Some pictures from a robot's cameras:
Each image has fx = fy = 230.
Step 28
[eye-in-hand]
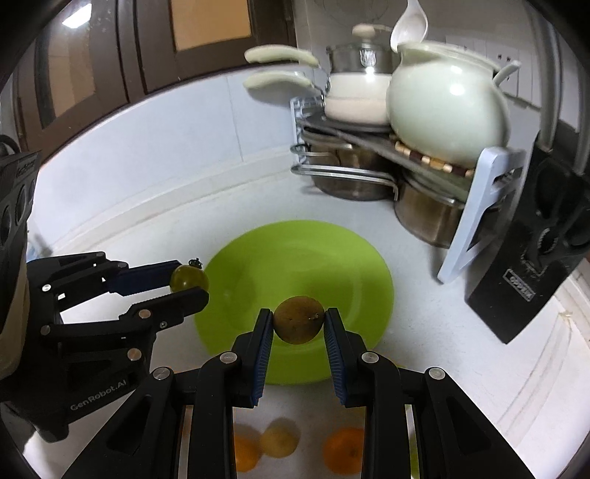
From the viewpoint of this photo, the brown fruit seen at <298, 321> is 10.9 centimeters away.
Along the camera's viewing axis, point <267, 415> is 15.9 centimeters out.
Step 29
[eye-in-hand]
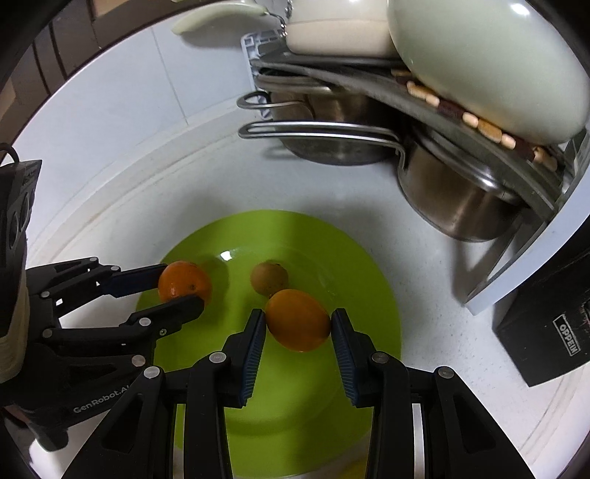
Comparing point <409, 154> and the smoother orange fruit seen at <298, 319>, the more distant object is point <409, 154>.
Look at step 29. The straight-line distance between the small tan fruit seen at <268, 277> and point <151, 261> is 15.6 centimeters.
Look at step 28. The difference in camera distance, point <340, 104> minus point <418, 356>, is 11.0 centimeters.
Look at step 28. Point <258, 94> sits 37.6 centimeters from the camera.
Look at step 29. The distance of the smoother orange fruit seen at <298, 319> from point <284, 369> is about 6.3 centimeters.
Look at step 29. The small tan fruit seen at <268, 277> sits 16.5 centimeters from the camera.
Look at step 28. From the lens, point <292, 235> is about 31.0 centimeters away.
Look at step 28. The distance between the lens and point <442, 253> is 27.7 centimeters.
